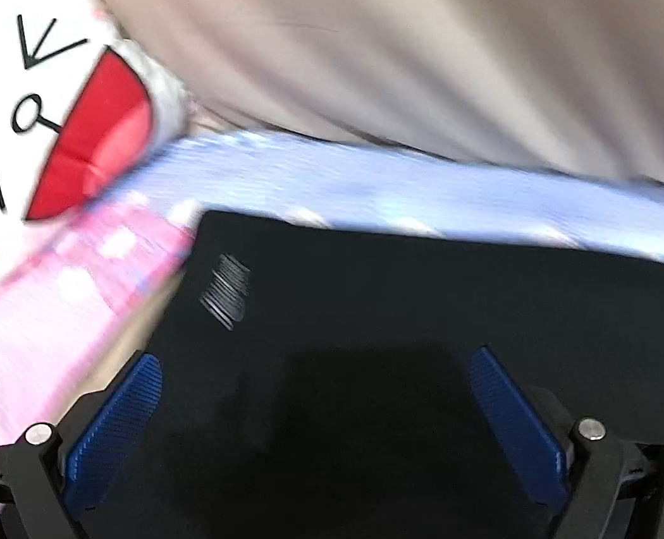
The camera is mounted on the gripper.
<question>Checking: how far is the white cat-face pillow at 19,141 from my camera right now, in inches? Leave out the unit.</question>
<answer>9.9</answer>
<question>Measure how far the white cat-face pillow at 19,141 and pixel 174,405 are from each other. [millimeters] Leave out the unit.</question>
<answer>276</answer>
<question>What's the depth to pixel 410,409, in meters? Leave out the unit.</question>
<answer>0.182</answer>
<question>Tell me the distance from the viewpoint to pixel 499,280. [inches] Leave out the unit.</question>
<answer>8.5</answer>
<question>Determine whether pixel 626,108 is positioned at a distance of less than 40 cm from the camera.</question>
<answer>Yes</answer>
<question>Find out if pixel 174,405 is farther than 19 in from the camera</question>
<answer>No</answer>
